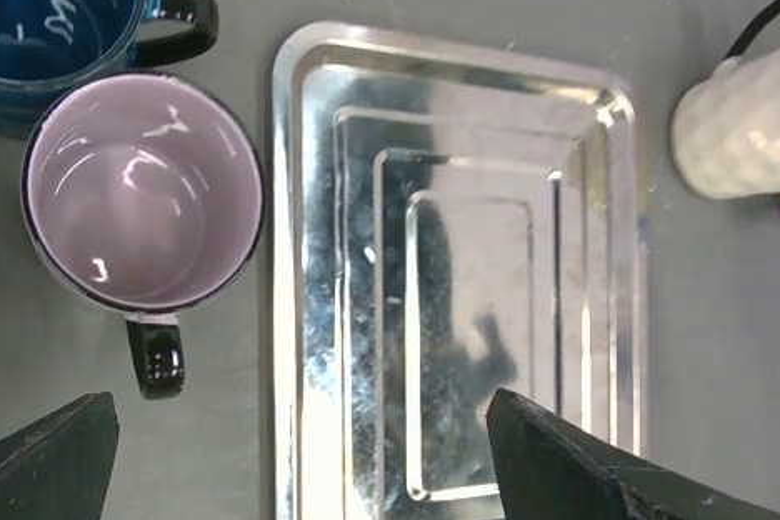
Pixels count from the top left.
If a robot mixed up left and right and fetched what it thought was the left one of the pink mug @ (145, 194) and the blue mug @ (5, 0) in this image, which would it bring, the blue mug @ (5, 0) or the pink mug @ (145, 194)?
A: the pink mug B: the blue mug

A

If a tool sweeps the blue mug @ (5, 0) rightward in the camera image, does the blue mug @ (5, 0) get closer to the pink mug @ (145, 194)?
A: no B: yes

B

